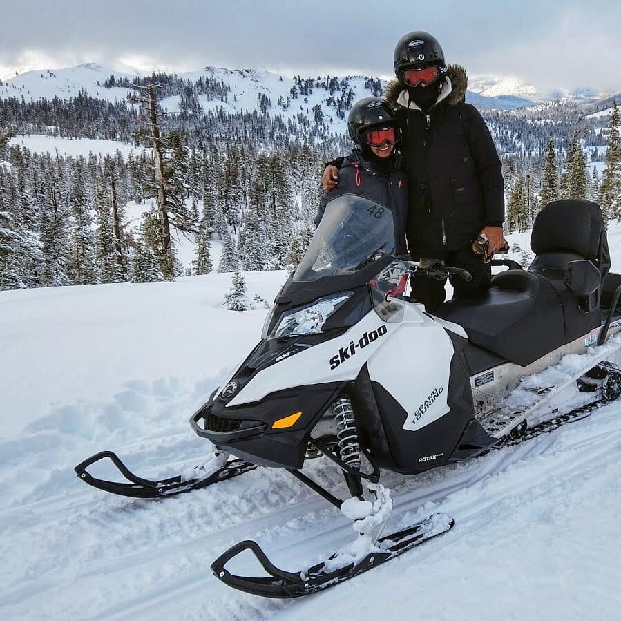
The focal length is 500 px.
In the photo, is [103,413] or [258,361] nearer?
[258,361]

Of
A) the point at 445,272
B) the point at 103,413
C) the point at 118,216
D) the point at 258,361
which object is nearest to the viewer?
the point at 258,361

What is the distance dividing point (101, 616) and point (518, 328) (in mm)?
2689

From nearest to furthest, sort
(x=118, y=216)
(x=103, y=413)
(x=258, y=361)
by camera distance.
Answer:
(x=258, y=361) < (x=103, y=413) < (x=118, y=216)

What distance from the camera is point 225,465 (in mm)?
2889

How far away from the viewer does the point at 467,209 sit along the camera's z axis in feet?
10.5

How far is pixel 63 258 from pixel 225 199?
108 ft

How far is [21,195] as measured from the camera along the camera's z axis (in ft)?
130

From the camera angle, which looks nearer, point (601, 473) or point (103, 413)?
point (601, 473)

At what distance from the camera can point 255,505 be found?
2635 mm

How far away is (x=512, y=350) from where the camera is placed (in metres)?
3.15

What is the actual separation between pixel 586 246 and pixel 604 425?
1259 mm

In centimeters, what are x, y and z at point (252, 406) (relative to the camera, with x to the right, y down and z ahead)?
(-25, 41, 213)

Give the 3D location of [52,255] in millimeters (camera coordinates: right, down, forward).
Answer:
(-16494, -3493, 31859)

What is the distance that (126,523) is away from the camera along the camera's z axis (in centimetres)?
247

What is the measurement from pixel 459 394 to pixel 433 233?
3.77 ft

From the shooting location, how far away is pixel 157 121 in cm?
1897

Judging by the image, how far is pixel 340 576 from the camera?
206 cm

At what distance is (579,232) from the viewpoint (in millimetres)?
3586

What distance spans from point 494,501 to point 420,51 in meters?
2.58

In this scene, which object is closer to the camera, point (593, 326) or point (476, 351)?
point (476, 351)

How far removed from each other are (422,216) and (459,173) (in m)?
0.35

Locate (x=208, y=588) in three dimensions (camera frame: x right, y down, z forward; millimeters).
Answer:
(-423, 1152, 2059)
